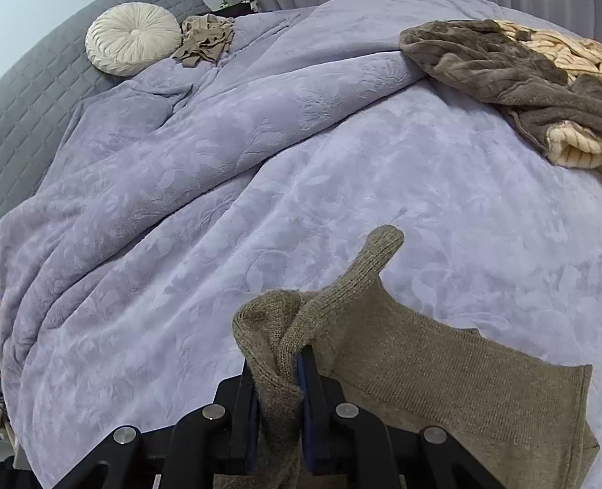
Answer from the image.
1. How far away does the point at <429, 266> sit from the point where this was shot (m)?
roughly 0.250 meters
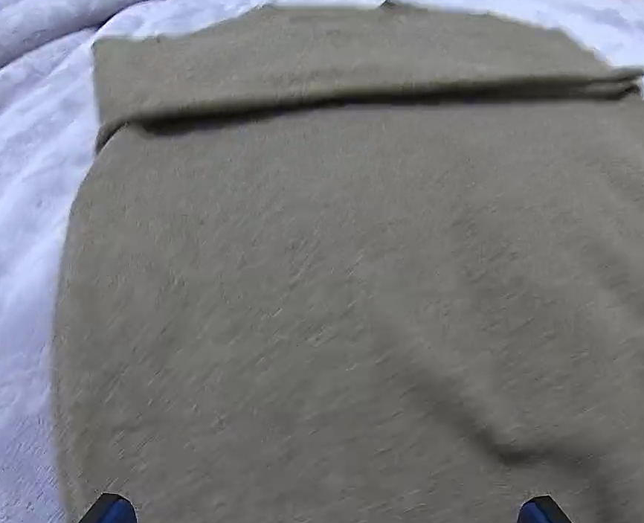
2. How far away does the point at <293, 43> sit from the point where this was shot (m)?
roughly 0.330 meters
